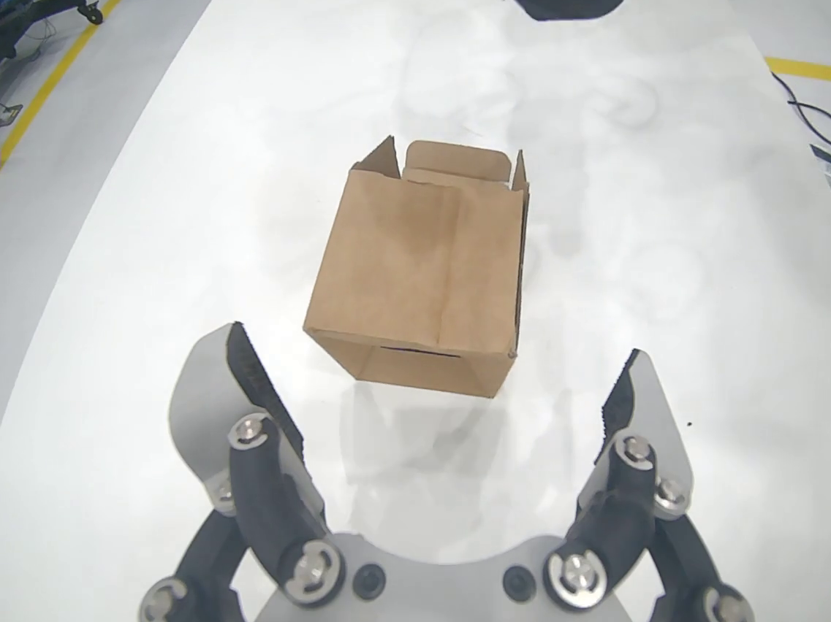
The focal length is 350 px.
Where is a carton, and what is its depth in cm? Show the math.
Location: (419, 266)
Edge pixels: (324, 252), (521, 277)
Size in pixels = sqrt((521 - 324)**2 + (277 - 252)**2) = 199 px
Actual size ~ 7.9 cm
Depth = focal length * actual size / size in pixels = 350 * 7.9 / 199 = 13.9 cm
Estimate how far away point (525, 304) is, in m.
0.222
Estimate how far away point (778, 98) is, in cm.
30.5
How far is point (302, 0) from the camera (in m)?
0.350
